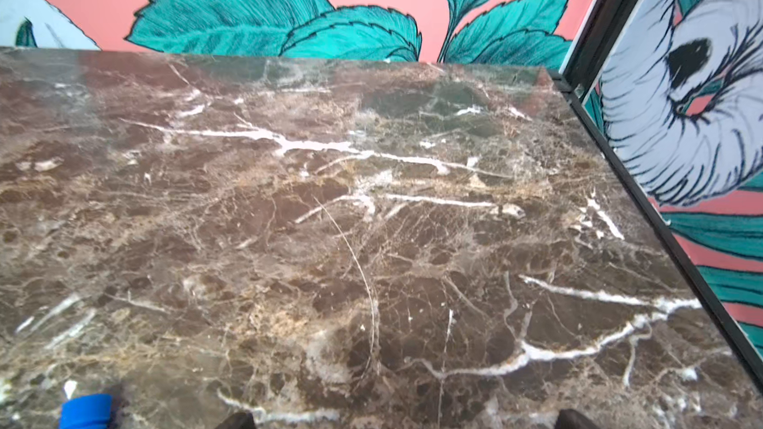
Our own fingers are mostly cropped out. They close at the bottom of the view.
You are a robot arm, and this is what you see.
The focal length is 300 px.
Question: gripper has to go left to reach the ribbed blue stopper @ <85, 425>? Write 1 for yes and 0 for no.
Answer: 1

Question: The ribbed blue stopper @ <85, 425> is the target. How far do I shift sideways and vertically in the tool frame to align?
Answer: 13.4 centimetres left; 2.9 centimetres down

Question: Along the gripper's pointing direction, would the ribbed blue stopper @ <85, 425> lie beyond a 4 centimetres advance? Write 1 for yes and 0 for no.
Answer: 0

